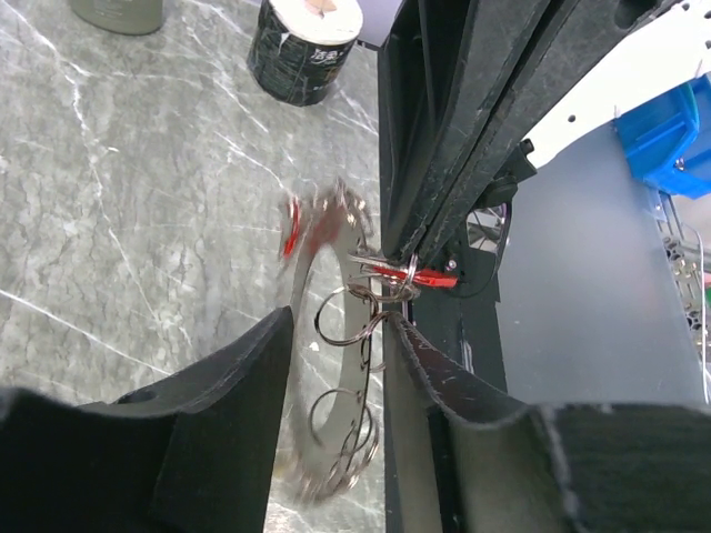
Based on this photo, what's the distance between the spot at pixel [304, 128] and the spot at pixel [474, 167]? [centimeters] 42.8
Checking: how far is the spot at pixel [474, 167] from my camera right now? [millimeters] 109
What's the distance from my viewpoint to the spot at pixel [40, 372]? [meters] 0.319
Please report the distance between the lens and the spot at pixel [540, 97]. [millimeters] 100
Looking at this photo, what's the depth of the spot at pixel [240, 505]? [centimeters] 8.4
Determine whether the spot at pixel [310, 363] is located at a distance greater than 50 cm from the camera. No.
